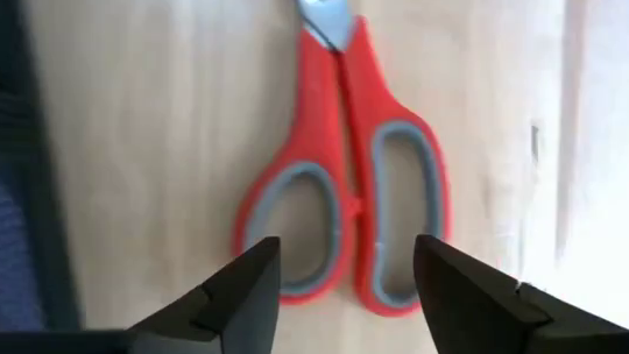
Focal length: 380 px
1. What's the 3D distance the spot at pixel 358,189 to the spot at pixel 304,226? Answer in a sentence.
Going straight from the spot at pixel 358,189 to the spot at pixel 304,226 covers 0.022 meters.
2. What's the z-distance of the small red-handled scissors at 344,198 from the camera? Answer in a sentence.
The camera's distance to the small red-handled scissors at 344,198 comes out to 0.125 meters.
